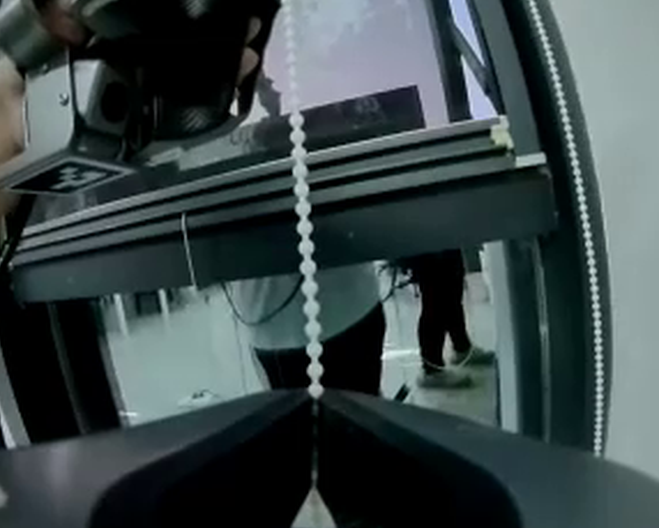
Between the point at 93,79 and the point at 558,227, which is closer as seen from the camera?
the point at 93,79

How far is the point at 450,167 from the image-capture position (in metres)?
0.347

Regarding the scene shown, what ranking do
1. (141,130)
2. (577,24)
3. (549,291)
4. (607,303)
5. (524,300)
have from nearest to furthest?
(141,130)
(577,24)
(607,303)
(549,291)
(524,300)

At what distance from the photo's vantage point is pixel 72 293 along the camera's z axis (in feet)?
1.569

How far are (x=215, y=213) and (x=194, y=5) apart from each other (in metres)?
0.286

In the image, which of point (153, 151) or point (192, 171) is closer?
point (153, 151)

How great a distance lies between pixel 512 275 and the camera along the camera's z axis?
52.0 cm

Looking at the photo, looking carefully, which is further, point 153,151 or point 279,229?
point 279,229

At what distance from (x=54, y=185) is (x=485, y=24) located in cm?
41.8

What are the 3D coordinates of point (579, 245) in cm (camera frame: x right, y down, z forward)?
(24.7, -1.3, 30.6)

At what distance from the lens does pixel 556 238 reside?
1.175 ft

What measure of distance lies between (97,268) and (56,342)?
0.303 meters

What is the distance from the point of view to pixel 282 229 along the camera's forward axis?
0.399 metres

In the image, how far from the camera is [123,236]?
1.419 ft

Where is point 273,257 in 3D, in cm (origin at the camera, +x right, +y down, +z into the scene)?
(-6.6, -0.8, 40.7)

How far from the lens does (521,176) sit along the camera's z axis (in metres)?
0.345

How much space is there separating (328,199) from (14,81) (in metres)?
0.298

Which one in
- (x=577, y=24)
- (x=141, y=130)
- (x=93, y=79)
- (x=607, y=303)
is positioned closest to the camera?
(x=93, y=79)

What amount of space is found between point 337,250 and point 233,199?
0.136 m

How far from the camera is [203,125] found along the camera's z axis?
0.537 ft

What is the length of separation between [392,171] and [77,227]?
1.506ft

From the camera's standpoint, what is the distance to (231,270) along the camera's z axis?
0.418 meters

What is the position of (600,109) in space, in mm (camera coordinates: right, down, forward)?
(252, -135, 258)
